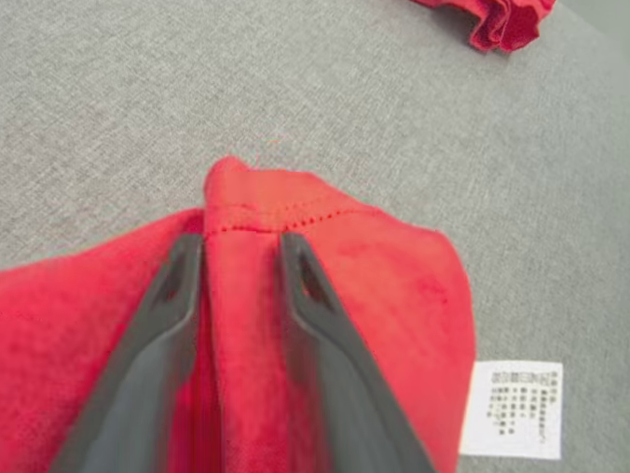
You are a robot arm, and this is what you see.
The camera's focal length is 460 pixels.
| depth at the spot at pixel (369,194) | 20.0 centimeters |
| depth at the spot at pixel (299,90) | 21.2 centimeters |
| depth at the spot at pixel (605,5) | 138.6 centimeters |
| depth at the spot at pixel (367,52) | 24.7 centimeters |
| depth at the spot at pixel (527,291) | 21.6 centimeters |
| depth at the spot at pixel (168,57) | 19.0 centimeters |
